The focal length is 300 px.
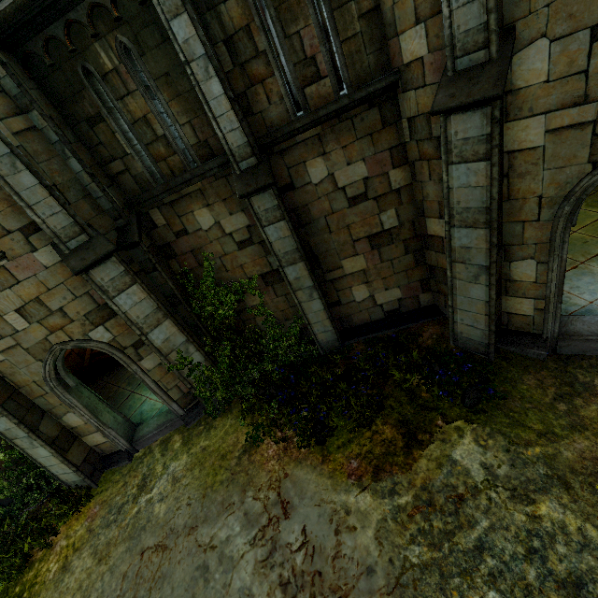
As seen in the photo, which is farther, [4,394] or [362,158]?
[4,394]

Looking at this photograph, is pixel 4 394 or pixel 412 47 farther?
pixel 4 394

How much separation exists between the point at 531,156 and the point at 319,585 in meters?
7.95

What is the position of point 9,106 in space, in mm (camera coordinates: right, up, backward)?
(-5709, 3790, -5902)

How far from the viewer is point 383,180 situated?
6.93 m

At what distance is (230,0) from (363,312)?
7.42 m

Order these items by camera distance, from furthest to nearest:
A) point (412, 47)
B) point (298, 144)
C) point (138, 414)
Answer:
point (138, 414), point (298, 144), point (412, 47)

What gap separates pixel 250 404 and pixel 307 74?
7772mm

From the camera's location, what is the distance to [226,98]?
5.86 m

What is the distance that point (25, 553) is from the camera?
7.57 meters

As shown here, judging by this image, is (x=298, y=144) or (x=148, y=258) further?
(x=148, y=258)

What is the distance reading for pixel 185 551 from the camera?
6.27 meters

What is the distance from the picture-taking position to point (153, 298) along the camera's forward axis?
7586mm

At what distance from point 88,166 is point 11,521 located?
10.2m

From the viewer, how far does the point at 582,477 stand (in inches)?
192

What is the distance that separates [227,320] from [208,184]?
3.77 m

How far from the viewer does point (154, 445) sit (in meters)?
9.16

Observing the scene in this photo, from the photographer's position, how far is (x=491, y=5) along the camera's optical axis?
3955 mm

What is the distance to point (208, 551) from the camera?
609 centimetres

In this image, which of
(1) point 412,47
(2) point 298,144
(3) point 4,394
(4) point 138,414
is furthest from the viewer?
(4) point 138,414

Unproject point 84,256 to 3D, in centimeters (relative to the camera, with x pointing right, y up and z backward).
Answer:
(-477, 95, -665)

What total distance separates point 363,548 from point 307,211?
690 cm

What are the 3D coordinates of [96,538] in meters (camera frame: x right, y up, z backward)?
(-4.97, -5.89, -7.35)
